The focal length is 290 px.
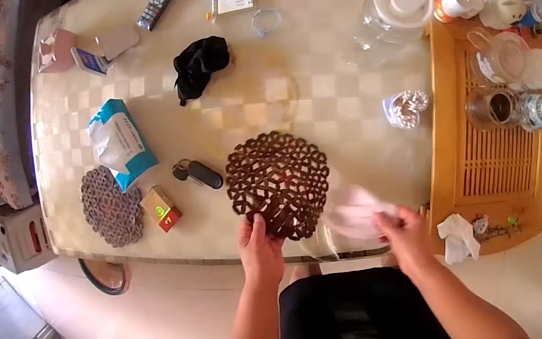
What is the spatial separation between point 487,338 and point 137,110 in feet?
2.50

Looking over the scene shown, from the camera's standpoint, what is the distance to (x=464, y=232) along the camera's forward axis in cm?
46.5

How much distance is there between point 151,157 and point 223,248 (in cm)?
24.8

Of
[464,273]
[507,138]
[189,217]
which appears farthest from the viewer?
[464,273]

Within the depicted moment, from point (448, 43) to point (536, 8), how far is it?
216mm

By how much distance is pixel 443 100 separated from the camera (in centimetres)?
44.8

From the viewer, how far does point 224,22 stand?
532 mm

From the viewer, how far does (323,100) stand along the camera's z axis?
1.785ft

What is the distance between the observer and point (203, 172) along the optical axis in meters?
0.59

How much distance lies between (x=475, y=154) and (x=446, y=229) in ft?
0.52

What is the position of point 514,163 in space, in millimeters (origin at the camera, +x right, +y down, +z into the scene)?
(498, -9, 448)

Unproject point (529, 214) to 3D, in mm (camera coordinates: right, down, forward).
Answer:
(568, 111, 456)

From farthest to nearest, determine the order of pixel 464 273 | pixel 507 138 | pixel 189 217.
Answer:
pixel 464 273
pixel 189 217
pixel 507 138

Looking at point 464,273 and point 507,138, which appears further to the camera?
point 464,273

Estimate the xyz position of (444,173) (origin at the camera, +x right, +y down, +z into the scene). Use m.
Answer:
(0.320, 0.008, 0.472)

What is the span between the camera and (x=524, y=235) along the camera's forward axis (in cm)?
47.1

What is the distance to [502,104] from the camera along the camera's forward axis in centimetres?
42.6

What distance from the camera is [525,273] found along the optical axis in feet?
3.24

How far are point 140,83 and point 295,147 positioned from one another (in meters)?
0.38

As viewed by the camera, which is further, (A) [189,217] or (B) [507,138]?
(A) [189,217]

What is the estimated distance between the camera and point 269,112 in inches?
21.86

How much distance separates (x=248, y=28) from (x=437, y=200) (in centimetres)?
50.1

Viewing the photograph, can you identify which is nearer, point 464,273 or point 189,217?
point 189,217
